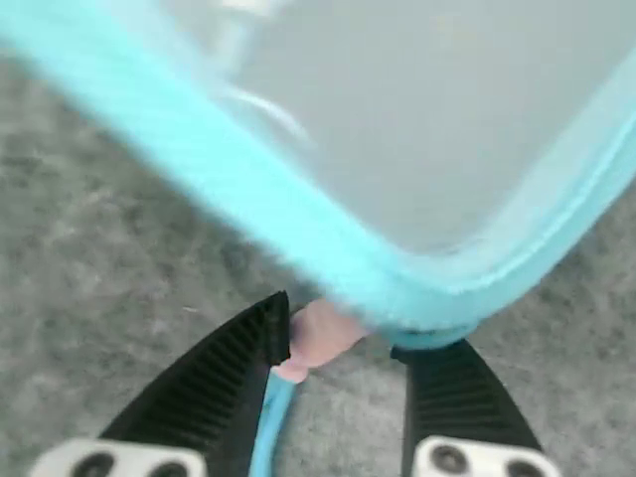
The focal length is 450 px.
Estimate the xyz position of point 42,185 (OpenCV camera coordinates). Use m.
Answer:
(-0.076, -0.014, 0.128)

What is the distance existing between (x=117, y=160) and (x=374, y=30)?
78 millimetres

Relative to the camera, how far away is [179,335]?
13.8cm

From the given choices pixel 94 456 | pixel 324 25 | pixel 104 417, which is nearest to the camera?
pixel 94 456

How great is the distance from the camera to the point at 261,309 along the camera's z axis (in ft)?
0.398

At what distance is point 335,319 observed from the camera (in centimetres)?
12.0

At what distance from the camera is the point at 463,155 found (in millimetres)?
127

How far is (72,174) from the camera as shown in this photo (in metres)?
0.127

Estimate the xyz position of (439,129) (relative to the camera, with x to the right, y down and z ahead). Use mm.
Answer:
(35, -29, 125)

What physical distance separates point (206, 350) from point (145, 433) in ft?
0.085

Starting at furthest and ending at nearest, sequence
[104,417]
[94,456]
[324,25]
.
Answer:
[104,417]
[324,25]
[94,456]

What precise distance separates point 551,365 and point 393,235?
63mm

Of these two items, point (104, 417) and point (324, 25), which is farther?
point (104, 417)

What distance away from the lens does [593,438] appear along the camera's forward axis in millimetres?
142

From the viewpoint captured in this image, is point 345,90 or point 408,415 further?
point 345,90

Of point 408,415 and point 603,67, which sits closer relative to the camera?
point 408,415

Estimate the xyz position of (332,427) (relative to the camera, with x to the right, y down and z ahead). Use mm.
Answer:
(6, 62, 144)

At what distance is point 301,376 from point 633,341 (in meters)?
0.100

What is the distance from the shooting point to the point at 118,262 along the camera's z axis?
0.133 metres

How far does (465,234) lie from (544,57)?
0.052m

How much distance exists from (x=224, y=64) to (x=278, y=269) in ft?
0.197

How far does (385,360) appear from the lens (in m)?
0.139

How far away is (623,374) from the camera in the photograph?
0.137 metres
